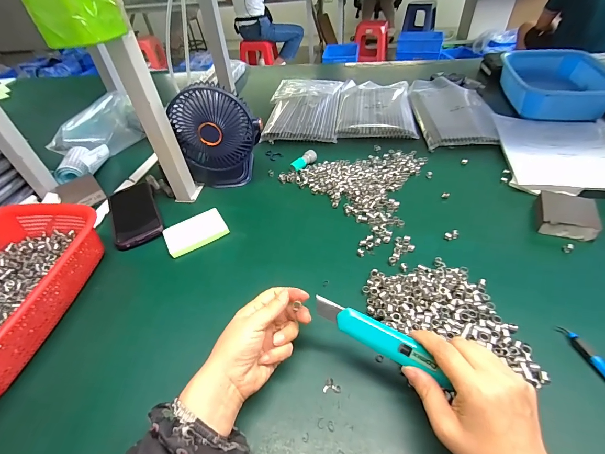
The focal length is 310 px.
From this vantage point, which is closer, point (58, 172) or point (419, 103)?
point (58, 172)

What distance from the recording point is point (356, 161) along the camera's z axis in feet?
2.084

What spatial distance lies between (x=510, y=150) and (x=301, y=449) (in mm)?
636

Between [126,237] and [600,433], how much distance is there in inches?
25.48

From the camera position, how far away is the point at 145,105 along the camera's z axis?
17.89 inches

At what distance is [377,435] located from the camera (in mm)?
294

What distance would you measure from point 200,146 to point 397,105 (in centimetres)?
51.5

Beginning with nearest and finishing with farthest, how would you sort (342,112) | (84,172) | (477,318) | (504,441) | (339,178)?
(504,441), (477,318), (339,178), (84,172), (342,112)

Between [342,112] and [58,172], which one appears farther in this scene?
[342,112]

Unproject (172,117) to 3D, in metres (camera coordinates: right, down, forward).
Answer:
(-0.222, -0.187, 0.523)

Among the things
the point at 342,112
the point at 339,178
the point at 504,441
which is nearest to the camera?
the point at 504,441

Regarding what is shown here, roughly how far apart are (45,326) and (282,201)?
1.246 feet

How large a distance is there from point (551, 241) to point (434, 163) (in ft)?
0.798

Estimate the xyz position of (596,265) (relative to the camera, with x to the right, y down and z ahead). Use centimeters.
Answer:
(40.5, 5.3, 42.3)

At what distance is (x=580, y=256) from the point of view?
0.436m

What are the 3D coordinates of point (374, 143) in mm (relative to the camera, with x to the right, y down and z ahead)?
(164, -189, 695)

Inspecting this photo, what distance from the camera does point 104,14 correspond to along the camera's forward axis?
1.128 ft

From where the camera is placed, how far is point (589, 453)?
31.0 cm

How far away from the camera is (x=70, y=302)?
0.425 meters

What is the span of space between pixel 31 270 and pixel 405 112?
31.52 inches

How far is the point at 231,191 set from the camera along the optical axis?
0.599m

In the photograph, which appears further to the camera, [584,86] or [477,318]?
[584,86]

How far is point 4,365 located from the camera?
342 mm
